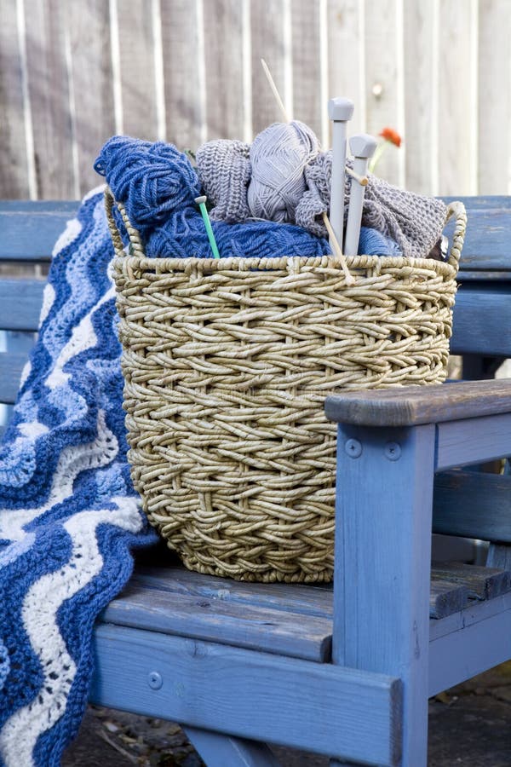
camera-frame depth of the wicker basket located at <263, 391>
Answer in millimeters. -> The camera is 1766mm from the wicker basket located at <263, 391>.
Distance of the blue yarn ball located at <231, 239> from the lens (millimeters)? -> Estimated at 1803mm.
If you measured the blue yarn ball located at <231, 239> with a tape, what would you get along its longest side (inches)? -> I'd guess 8.2in.
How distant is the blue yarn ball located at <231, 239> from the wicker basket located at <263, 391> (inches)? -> Somewhere around 7.3in.
